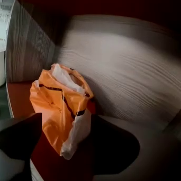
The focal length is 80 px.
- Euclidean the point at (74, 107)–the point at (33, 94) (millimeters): 71
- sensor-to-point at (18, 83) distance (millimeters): 151
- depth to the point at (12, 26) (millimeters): 76
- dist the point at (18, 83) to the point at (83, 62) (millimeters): 179
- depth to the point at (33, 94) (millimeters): 103
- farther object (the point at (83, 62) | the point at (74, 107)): point at (83, 62)
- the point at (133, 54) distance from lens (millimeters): 114
